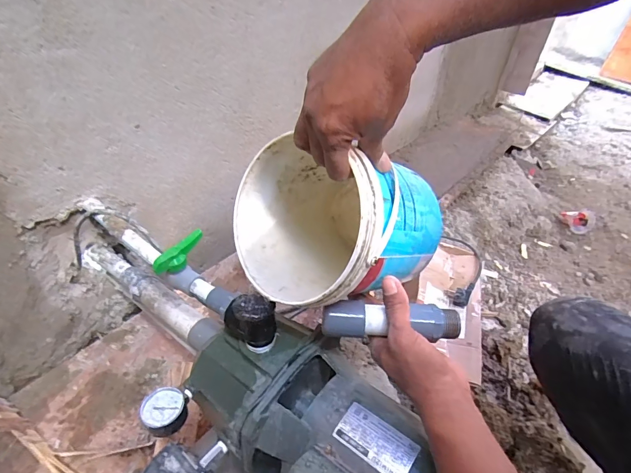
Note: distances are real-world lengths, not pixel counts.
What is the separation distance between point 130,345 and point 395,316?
595 mm

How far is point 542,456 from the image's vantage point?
63.5cm

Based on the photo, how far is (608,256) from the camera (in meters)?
1.240

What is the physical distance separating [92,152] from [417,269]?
52.9 cm

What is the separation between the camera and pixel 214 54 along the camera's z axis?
2.209 feet

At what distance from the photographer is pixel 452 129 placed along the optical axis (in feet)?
5.265

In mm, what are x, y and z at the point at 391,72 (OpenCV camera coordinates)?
(56, -121, 275)

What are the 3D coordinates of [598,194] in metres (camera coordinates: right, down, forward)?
(1.194, -0.179, 1.568)

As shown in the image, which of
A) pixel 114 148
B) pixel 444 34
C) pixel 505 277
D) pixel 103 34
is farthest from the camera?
pixel 505 277

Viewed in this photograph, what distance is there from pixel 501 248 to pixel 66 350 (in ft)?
3.867

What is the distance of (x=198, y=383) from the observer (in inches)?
17.50

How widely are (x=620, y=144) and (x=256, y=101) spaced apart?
7.136 feet

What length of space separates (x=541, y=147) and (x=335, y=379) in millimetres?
1909

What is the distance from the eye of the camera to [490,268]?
43.75 inches

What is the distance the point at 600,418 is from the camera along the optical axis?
499mm

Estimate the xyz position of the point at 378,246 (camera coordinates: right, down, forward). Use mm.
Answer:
(58, 9, 341)

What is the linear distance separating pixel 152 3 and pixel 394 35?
1.548 feet

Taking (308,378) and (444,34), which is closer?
(444,34)

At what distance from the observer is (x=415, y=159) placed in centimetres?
137.0

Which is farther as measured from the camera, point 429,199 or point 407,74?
point 429,199

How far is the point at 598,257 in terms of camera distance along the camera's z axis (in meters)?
1.225

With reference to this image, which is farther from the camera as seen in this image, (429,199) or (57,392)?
(57,392)

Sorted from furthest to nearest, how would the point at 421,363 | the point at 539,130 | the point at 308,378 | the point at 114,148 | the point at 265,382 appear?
the point at 539,130 → the point at 114,148 → the point at 308,378 → the point at 265,382 → the point at 421,363
